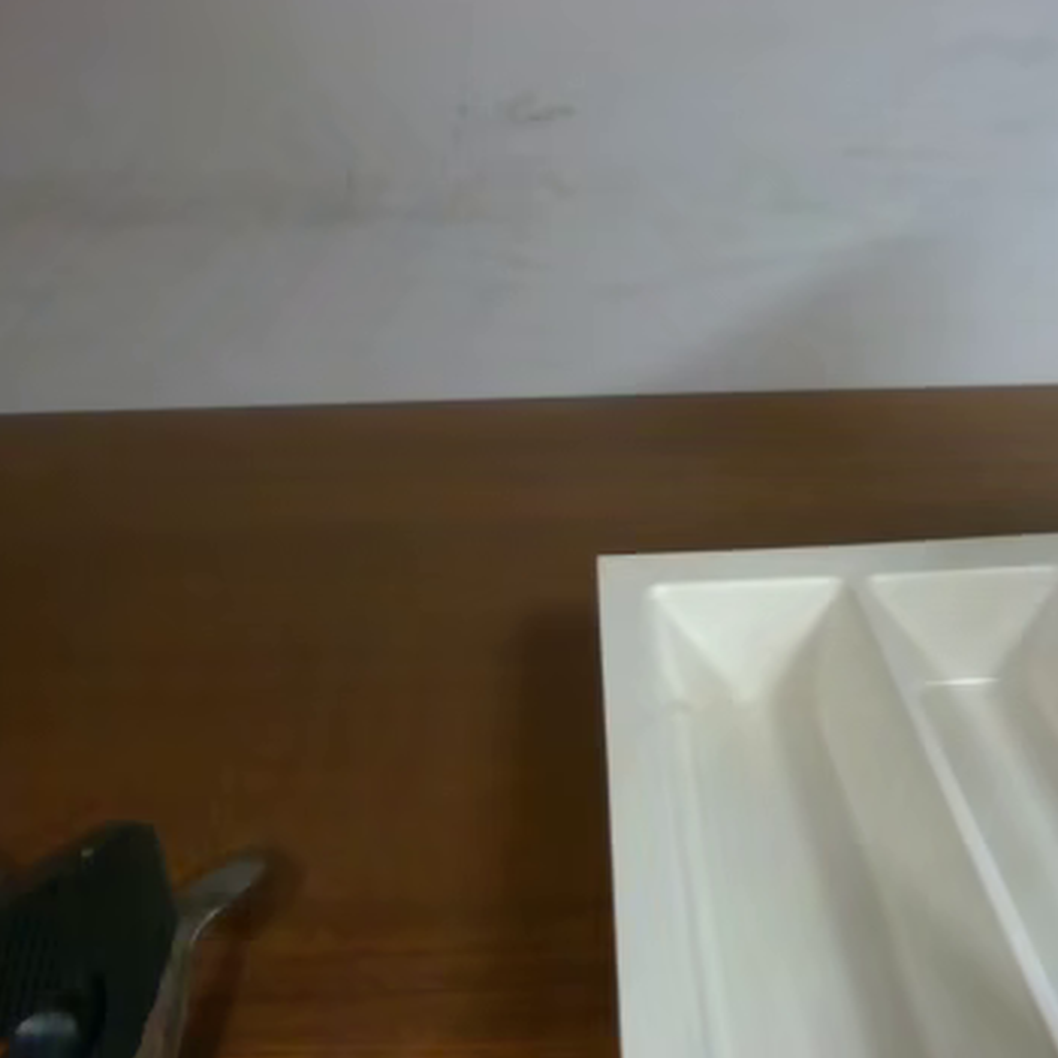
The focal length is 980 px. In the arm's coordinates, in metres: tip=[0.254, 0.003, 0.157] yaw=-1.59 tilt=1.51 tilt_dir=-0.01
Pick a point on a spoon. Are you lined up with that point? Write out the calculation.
Spoon: at (218, 890)
Going straight down, the gripper lands: below the image
Error right in the image ≈ -0.130 m
Error up in the image ≈ 0.131 m
Image right, in the arm's axes = (cos(yaw), sin(yaw)) = (cos(-1.59), sin(-1.59)) = (-0.019, -1.000)
Image up, in the arm's axes = (-sin(yaw), cos(yaw)) = (1.000, -0.019)
Move = error right × image right + error up × image up = -0.130 × (-0.019, -1.000) + 0.131 × (1.000, -0.019) = (0.133, 0.128) m
Target = tip + move = (0.254, 0.003) + (0.133, 0.128) = (0.387, 0.131) m
Length of the move = √(0.133² + 0.128²) = 0.185 m
Lined up (within 0.02 m)? 0.185 ≥ 0.02, so no
